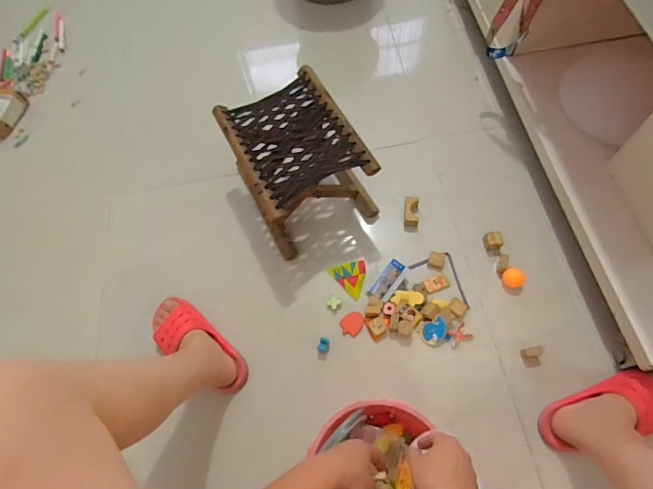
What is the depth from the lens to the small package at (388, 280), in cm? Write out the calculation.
Opposite edges: (402, 263), (376, 297)
Physical size across the line of sight ≈ 9.0 cm
Size in the image = √((402 − 376)² + (297 − 263)²) = 43 px
Focal length ≈ 400 px
Distance = focal length × physical size / size in the image = 400 × 9.0 / 43 = 83.7 cm
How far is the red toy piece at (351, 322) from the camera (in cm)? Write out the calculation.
Opposite edges: (352, 311), (352, 337)
Physical size across the line of sight ≈ 5.2 cm
Size in the image = 337 − 311 = 26 px
Distance = focal length × physical size / size in the image = 400 × 5.2 / 26 = 80.0 cm
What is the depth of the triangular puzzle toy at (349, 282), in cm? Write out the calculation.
Opposite edges: (355, 260), (355, 300)
Physical size across the line of sight ≈ 8.4 cm
Size in the image = 300 − 260 = 40 px
Distance = focal length × physical size / size in the image = 400 × 8.4 / 40 = 84.0 cm
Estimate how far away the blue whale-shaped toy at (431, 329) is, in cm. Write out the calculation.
Opposite edges: (420, 338), (447, 325)
Physical size across the line of sight ≈ 5.8 cm
Size in the image = √((447 − 420)² + (338 − 325)²) = 30 px
Distance = focal length × physical size / size in the image = 400 × 5.8 / 30 = 77.3 cm
